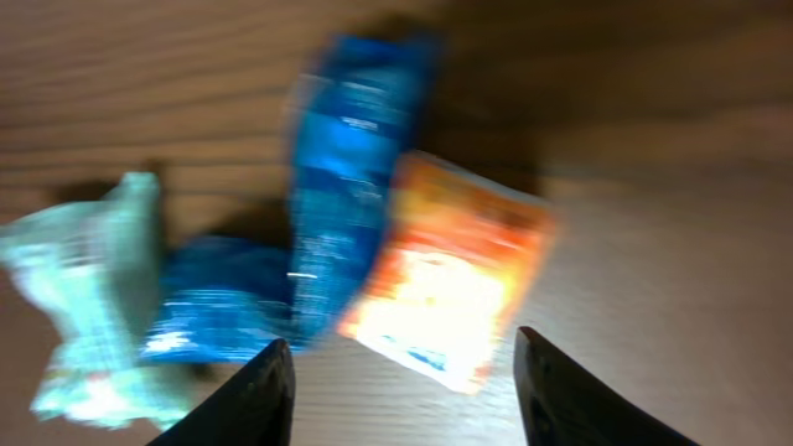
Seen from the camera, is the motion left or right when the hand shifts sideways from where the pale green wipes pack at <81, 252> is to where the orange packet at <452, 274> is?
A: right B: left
A: right
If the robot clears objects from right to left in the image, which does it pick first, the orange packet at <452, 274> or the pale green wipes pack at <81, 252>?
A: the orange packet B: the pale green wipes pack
A: the orange packet
